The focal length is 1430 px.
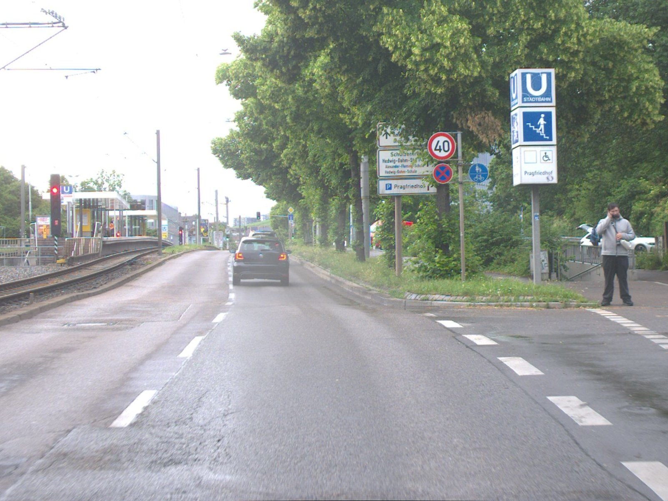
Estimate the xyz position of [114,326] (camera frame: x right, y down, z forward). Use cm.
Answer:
(-315, 109, 2063)

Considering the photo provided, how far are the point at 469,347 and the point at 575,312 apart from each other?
21.9ft

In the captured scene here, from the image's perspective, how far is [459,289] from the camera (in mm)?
27147

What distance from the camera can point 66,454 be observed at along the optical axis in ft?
30.5

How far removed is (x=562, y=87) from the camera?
26661 mm

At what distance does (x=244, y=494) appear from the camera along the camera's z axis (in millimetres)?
7984

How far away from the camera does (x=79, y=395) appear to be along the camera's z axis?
12.2 m

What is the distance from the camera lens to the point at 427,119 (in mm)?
32723

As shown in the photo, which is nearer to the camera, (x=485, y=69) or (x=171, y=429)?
(x=171, y=429)

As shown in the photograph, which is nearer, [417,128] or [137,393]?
[137,393]

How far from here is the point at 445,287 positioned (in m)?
27.8

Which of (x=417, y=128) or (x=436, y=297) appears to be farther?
(x=417, y=128)

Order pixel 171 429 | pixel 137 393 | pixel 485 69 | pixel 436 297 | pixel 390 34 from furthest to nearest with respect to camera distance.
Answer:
pixel 390 34
pixel 485 69
pixel 436 297
pixel 137 393
pixel 171 429

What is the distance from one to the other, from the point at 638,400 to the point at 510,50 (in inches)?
926

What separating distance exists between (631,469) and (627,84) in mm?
23199

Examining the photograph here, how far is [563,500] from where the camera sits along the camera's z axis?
8.07 m

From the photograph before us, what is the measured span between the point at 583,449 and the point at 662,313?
1319cm

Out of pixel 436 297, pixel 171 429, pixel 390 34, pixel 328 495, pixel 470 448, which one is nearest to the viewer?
pixel 328 495

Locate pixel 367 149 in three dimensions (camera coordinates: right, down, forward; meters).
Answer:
(1.26, -3.80, 54.15)

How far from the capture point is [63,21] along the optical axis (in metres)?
40.8

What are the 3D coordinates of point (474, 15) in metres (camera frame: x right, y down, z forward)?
(3.00, -4.98, 30.52)

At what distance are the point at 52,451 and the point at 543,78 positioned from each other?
18.6 m

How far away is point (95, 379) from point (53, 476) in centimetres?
525
